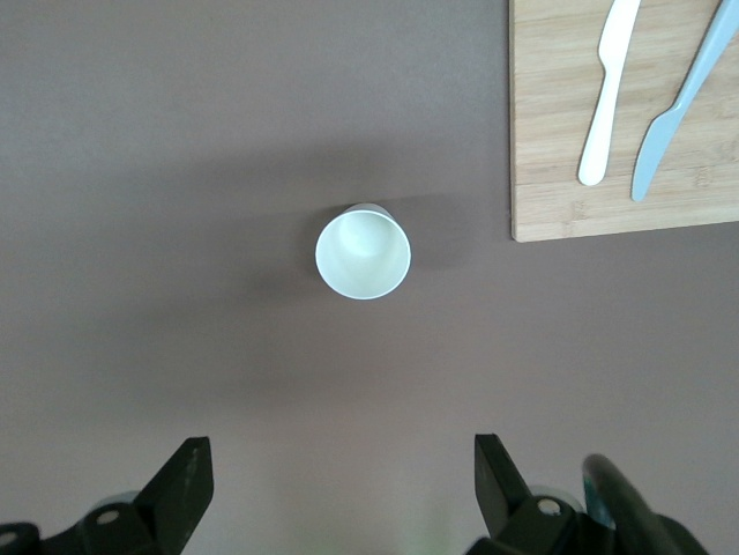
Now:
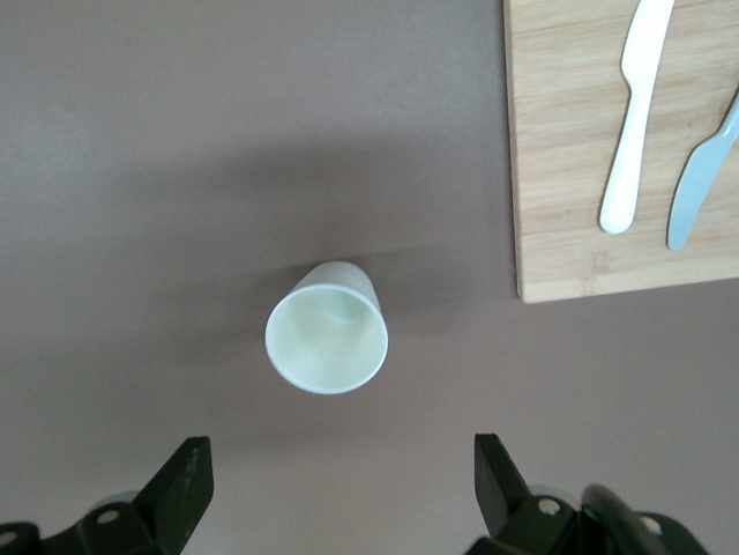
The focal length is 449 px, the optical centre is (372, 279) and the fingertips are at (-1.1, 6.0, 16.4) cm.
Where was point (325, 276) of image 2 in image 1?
[362, 208]
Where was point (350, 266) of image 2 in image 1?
[378, 206]
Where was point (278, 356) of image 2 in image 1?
[325, 267]
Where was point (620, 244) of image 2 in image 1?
[594, 195]
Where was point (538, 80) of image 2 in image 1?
[534, 60]
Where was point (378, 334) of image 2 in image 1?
[402, 255]
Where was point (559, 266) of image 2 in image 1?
[545, 212]
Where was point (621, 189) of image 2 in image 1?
[595, 149]
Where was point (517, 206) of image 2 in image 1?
[514, 161]
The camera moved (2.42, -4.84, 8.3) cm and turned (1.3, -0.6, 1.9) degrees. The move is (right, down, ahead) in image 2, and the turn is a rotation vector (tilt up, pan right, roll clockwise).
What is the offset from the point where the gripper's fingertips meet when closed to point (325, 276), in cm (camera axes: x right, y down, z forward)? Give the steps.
Match in image 1: (362, 208)
Lens distortion: small
With the camera's turn undone = (362, 208) rotated by (-1.3, 0.6, -1.9) degrees = (365, 219)
Parallax in y = 219 − 276 = -57 px
Pixels from centre = 219 − 279 = -60 px
Depth = (focal length × move down − pixels from centre × move ahead) ÷ parallax = (449 × (-4.84) − (-60) × 8.3) ÷ (-57) = (-2173.16 − (-498)) ÷ (-57) = -1675.16 ÷ (-57) = 29.4 cm
Right of the camera = (x − centre x) × depth ÷ focal length = (325 − 372) × 29.4 ÷ 449 = -3.1 cm
Down from the camera = (y − centre y) × depth ÷ focal length = (276 − 279) × 29.4 ÷ 449 = -0.2 cm
Offset = (right, down, depth) − fingertips = (-3.1, -0.2, 29.4) − (-1.1, 6.0, 16.4) = (-2.0, -6.2, 13.0) cm
Between the fingers? no
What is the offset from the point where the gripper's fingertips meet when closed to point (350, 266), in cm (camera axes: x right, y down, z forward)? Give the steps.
Match in image 1: (378, 206)
Lens distortion: small
With the camera's turn undone = (378, 206) rotated by (-1.3, 0.6, -1.9) degrees = (380, 216)
Parallax in y = 216 − 266 = -50 px
Pixels from centre = 216 − 279 = -63 px
Depth = (focal length × move down − pixels from centre × move ahead) ÷ parallax = (449 × (-4.84) − (-63) × 8.3) ÷ (-50) = (-2173.16 − (-522.9)) ÷ (-50) = -1650.26 ÷ (-50) = 33.0 cm
Right of the camera = (x − centre x) × depth ÷ focal length = (350 − 372) × 33.0 ÷ 449 = -1.6 cm
Down from the camera = (y − centre y) × depth ÷ focal length = (266 − 279) × 33.0 ÷ 449 = -1.0 cm
Offset = (right, down, depth) − fingertips = (-1.6, -1.0, 33.0) − (-1.1, 6.0, 16.4) = (-0.5, -7.0, 16.6) cm
Between the fingers? no
